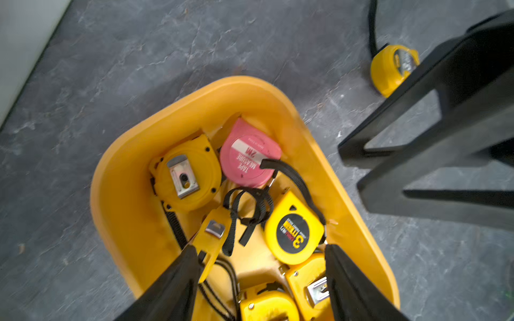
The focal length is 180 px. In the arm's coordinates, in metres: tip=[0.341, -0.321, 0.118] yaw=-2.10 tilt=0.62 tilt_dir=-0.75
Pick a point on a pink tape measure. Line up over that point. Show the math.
Pink tape measure: pixel (247, 147)
Spot straight below the gripper: (246, 221)
Error right in the image ≈ 0.000 m
Error up in the image ≈ 0.069 m
Image right, in the arm's axes = (cos(yaw), sin(yaw)) = (cos(-2.10), sin(-2.10)) = (-0.505, -0.863)
Image up, in the arm's axes = (-sin(yaw), cos(yaw)) = (0.863, -0.505)
Move = error right * image right + error up * image up = 0.000 * (-0.505, -0.863) + 0.069 * (0.863, -0.505) = (0.060, -0.035) m
New position = tip + move = (0.341, -0.321) + (0.060, -0.035) = (0.401, -0.356) m
Distance to move = sqrt(0.060^2 + (-0.035)^2) = 0.069 m
Lined up before moving (within 0.02 m)? 0.069 >= 0.02, so no
